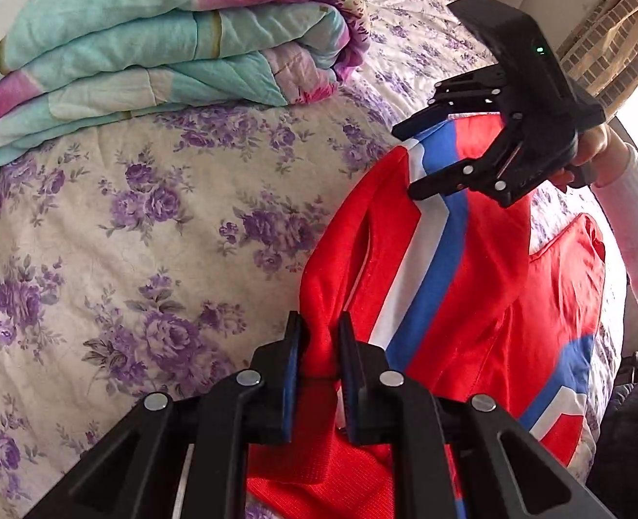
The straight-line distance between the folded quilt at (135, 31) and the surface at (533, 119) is 258 millimetres.
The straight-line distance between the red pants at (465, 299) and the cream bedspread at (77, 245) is 225 millimetres.
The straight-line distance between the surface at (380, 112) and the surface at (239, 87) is 135 millimetres.
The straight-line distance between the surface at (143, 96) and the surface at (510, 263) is 283 millimetres.
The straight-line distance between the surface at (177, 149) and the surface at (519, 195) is 210 millimetres.
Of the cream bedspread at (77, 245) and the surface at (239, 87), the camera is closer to the cream bedspread at (77, 245).
